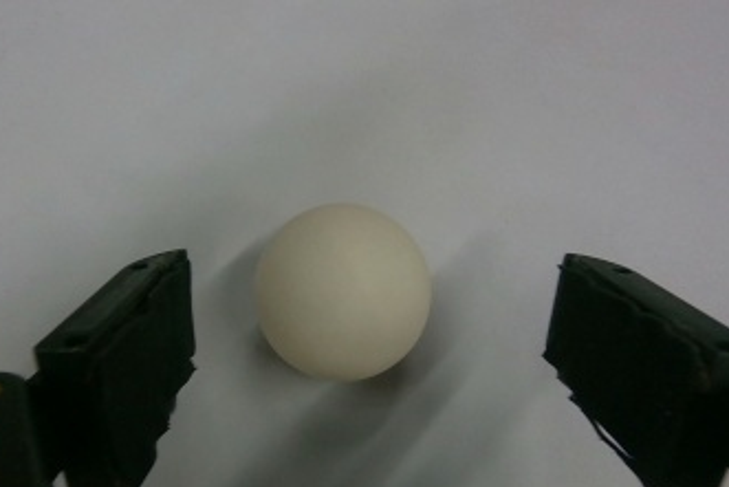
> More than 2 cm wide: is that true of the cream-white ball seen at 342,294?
yes
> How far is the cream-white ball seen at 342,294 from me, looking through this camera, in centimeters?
9.6 cm
